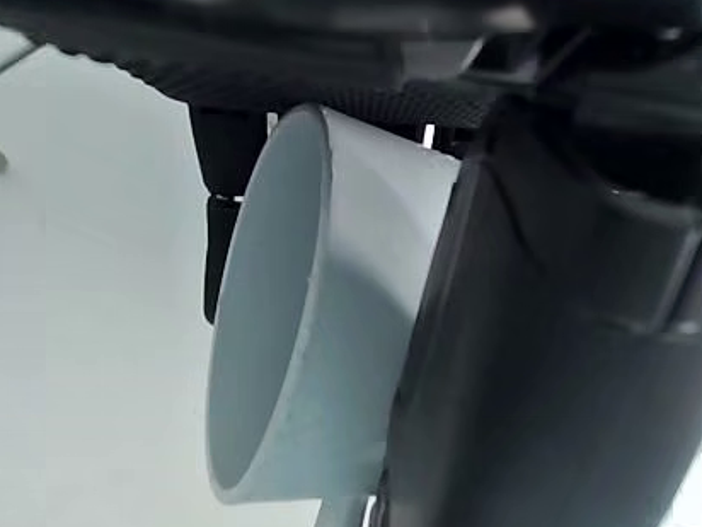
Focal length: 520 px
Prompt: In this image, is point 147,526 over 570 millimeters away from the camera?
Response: no

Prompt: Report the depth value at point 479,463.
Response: roughly 6.3 centimeters

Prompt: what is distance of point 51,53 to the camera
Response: roughly 21.1 centimeters

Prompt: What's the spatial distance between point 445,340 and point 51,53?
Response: roughly 21.6 centimeters

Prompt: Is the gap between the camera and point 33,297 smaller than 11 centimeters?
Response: no

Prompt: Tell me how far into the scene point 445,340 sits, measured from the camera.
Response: roughly 6.5 centimeters

